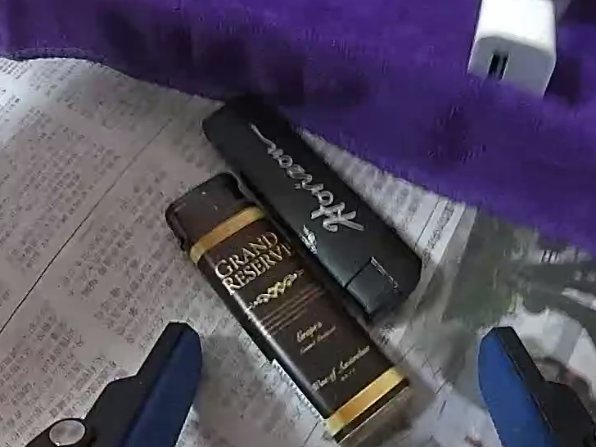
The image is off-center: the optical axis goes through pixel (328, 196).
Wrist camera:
Estimate where the dark brown lighter is relative to the camera in 3D, returning x, y, z in m with axes x forward, y right, z up.
(0.121, -0.020, -0.017)

